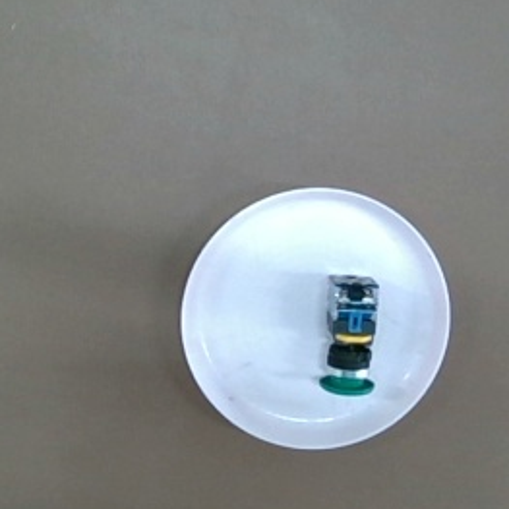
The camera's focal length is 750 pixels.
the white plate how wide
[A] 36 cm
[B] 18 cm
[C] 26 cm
[B] 18 cm
